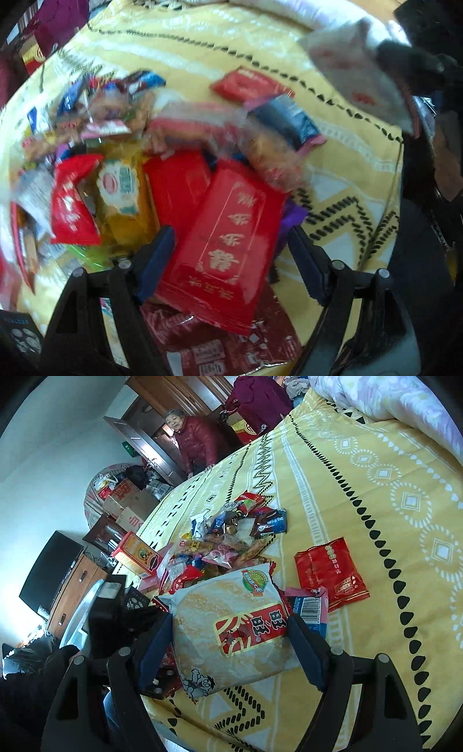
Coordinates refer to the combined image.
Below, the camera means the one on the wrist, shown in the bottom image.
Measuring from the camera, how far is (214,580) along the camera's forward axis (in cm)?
12.9

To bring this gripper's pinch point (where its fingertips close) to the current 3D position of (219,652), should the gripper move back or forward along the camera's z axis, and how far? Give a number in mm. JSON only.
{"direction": "back", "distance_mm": 28}

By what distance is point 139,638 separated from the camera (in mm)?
81

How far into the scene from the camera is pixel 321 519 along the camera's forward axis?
0.269 metres

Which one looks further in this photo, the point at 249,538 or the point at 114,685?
the point at 249,538

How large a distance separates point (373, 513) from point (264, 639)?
10.07 inches

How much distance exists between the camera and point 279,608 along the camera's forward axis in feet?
0.373

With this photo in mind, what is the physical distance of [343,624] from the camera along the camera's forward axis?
160 mm

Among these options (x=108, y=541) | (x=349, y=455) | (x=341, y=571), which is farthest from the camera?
(x=108, y=541)

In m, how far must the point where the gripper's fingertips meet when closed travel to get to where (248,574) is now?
0.035

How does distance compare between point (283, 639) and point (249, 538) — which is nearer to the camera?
point (283, 639)

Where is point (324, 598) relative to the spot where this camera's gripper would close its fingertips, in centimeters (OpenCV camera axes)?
(10.0, -0.4, 4.2)

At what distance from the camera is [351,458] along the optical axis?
29.4 centimetres

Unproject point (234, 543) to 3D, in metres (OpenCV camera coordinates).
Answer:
(0.007, -0.043, 0.319)

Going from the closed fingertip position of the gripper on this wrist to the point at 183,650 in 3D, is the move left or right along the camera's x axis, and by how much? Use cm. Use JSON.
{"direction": "left", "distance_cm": 3.2}

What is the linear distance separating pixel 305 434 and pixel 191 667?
0.852 metres

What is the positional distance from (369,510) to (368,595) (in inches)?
5.72

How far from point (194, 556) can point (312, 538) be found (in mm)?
221

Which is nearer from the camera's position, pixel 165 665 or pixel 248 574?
pixel 248 574

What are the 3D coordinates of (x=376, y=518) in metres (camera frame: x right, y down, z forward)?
(0.219, -0.074, 0.192)

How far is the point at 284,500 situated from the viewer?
376mm

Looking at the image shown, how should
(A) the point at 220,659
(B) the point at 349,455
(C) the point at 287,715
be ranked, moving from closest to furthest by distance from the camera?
(A) the point at 220,659 < (C) the point at 287,715 < (B) the point at 349,455

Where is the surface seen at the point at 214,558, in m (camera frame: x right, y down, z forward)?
(-0.030, -0.017, 0.324)

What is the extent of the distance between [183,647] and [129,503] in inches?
81.50

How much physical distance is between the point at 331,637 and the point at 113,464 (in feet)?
9.742

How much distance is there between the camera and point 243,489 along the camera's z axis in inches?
21.40

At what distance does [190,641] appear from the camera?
105 mm
